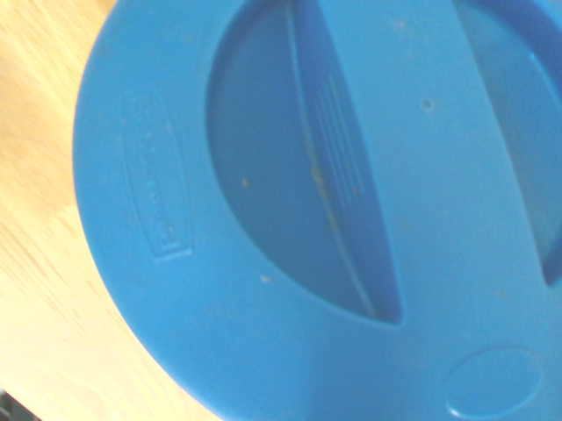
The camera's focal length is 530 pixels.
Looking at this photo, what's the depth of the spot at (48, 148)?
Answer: 0.332 meters.
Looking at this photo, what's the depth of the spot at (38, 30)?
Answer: 0.301 meters.
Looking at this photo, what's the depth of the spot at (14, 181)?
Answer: 0.335 meters.
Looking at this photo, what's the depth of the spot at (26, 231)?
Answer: 0.349 meters.
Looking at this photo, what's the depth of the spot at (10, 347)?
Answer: 0.377 meters.
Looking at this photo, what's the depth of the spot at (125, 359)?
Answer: 0.408 meters.
